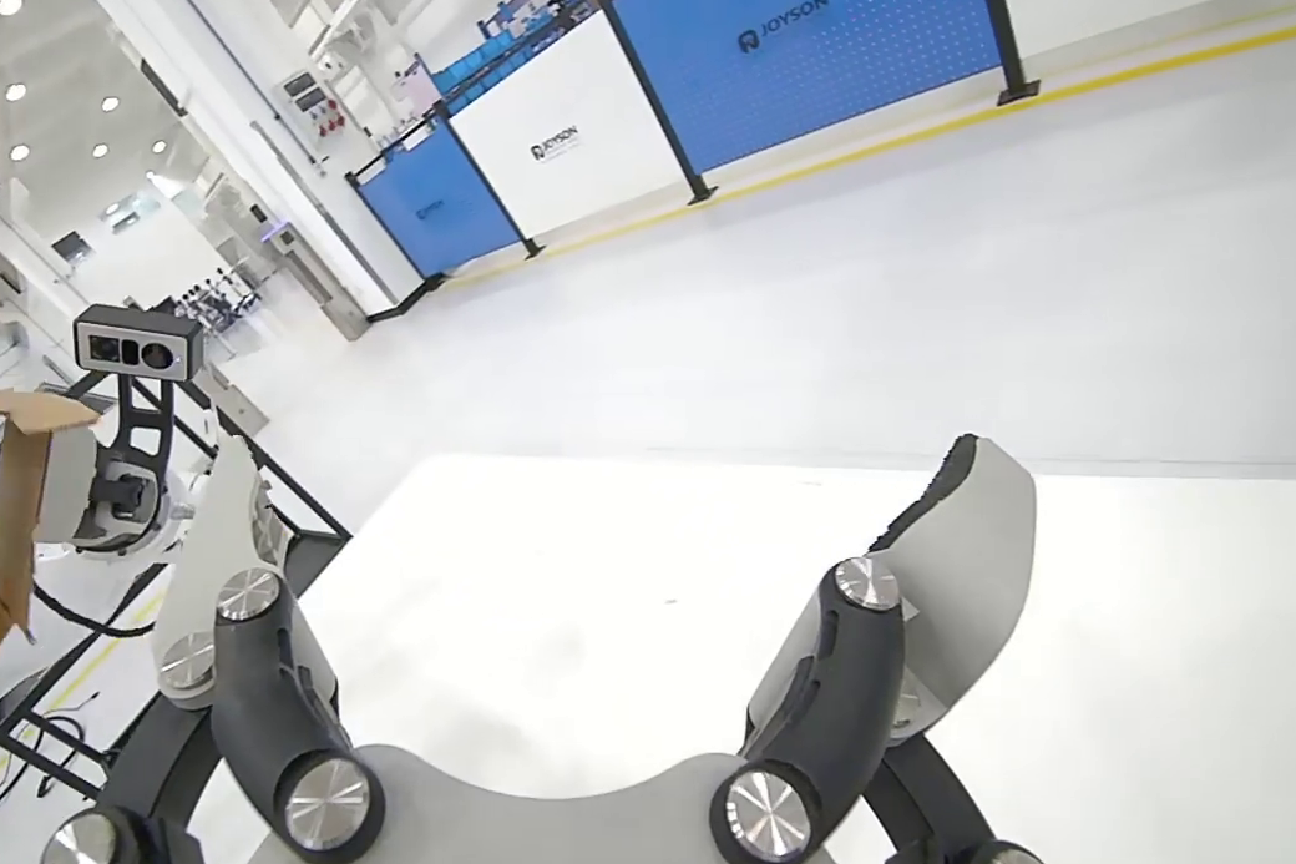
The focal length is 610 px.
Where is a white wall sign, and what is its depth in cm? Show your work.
Position in the image: (571, 142)
Opposite edges: (527, 65), (598, 210)
Size in the image = sqrt((598 - 527)**2 + (210 - 65)**2) = 161 px
Actual size ~ 77.6 cm
Distance from the camera = focal length * actual size / size in the image = 610 * 77.6 / 161 = 294.0 cm
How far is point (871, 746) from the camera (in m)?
0.07
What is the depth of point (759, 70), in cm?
246.5
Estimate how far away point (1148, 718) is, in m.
0.26
